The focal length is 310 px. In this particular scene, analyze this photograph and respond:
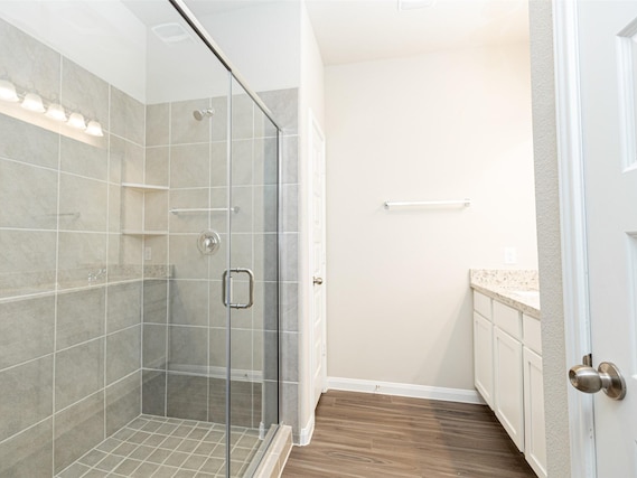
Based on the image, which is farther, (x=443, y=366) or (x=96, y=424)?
(x=443, y=366)

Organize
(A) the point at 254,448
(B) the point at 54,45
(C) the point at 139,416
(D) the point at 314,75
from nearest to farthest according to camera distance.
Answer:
(B) the point at 54,45 < (C) the point at 139,416 < (A) the point at 254,448 < (D) the point at 314,75

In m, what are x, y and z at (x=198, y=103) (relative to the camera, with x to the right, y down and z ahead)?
(-0.54, -0.61, 1.35)

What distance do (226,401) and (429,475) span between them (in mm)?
1175

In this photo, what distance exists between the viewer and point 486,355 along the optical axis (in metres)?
2.17

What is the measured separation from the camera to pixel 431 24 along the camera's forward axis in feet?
7.40

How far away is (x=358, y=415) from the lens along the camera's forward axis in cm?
222

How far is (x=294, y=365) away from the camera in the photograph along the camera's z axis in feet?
6.18

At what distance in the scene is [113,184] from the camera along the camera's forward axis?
1.10 metres

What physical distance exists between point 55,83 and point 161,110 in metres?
0.36

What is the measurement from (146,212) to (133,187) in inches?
4.1

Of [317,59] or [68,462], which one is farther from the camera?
[317,59]

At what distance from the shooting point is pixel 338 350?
266 cm

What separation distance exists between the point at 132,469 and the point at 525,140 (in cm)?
315

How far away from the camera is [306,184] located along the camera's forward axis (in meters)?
2.02

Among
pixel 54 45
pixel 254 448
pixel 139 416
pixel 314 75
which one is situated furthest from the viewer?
pixel 314 75

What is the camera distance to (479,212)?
252 centimetres

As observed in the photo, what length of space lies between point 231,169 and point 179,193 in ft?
1.03

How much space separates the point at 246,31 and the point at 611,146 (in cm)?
207

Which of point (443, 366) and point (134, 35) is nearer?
point (134, 35)

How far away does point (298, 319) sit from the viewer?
1.89m

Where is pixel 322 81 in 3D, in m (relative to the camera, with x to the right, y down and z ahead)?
(0.03, -1.40, 2.72)

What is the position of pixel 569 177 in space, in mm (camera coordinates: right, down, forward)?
(576, -142, 735)
